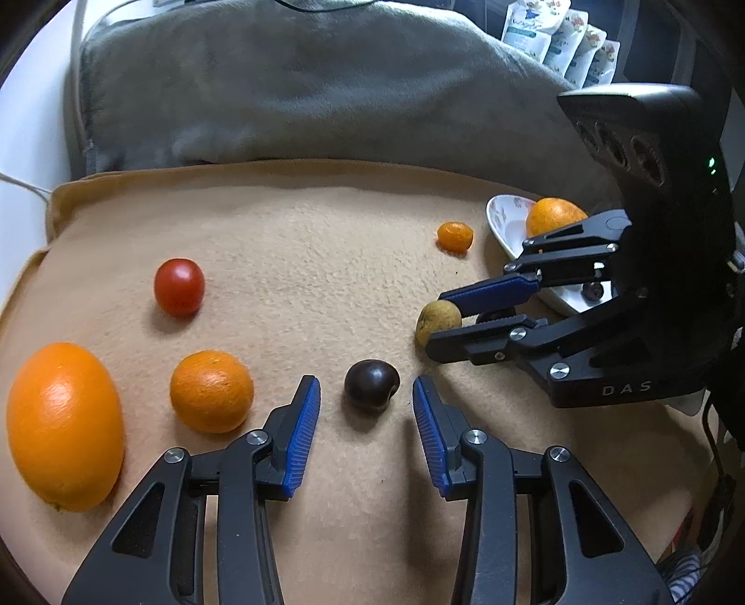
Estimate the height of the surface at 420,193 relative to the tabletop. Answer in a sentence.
The surface at 420,193 is 0.000 m above the tabletop.
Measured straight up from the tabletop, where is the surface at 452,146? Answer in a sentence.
Relative to the tabletop, the height of the surface at 452,146 is 0.050 m.
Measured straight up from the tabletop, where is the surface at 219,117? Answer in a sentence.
Relative to the tabletop, the height of the surface at 219,117 is 0.062 m.
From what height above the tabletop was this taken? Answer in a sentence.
The lens's height over the tabletop is 0.125 m.
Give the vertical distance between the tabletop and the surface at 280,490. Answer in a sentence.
Relative to the tabletop, the height of the surface at 280,490 is 0.040 m.
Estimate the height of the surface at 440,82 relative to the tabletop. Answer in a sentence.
The surface at 440,82 is 0.112 m above the tabletop.
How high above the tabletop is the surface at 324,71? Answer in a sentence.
The surface at 324,71 is 0.104 m above the tabletop.
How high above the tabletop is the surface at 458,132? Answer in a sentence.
Relative to the tabletop, the height of the surface at 458,132 is 0.068 m.
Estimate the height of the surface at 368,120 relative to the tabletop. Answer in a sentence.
The surface at 368,120 is 0.063 m above the tabletop.
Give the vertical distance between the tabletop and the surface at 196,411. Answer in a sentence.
Measured up from the tabletop, the surface at 196,411 is at 0.022 m.
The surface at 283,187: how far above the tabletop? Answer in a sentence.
The surface at 283,187 is 0.000 m above the tabletop.
